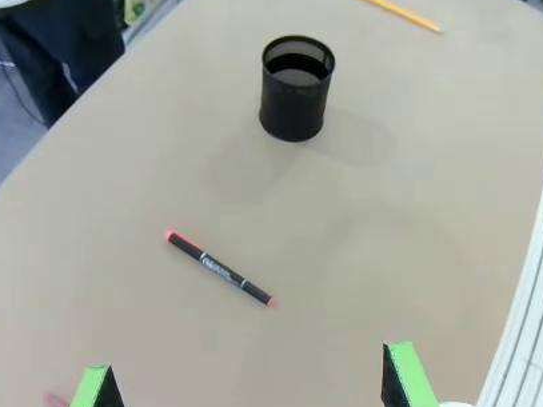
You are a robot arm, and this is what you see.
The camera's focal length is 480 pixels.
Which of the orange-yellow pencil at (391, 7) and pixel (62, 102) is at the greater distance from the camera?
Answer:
pixel (62, 102)
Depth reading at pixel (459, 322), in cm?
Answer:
49.1 cm
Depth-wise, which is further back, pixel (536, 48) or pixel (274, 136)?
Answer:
pixel (536, 48)
